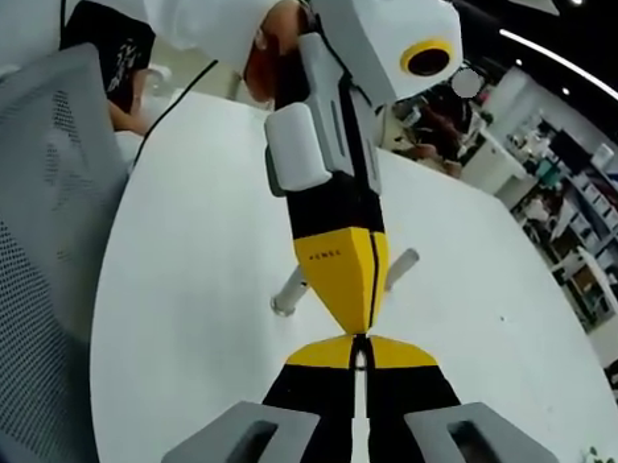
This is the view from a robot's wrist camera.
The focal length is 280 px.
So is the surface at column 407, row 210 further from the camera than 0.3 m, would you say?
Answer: yes
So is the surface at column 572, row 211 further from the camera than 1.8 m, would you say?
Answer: yes
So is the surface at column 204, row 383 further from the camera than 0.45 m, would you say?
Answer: no
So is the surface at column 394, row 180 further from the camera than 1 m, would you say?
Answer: no
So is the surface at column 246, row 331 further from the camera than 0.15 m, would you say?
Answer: yes
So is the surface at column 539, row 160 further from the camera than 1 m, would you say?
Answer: yes
